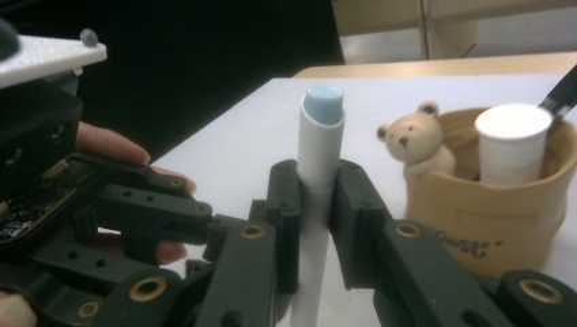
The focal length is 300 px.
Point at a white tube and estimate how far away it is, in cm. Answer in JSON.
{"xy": [512, 143], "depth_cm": 12.4}
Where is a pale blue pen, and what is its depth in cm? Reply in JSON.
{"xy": [320, 143], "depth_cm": 8.4}
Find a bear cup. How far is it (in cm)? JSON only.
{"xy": [490, 205], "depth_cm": 13.7}
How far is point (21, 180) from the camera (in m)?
0.107
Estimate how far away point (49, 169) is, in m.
0.121
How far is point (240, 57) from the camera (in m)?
1.017
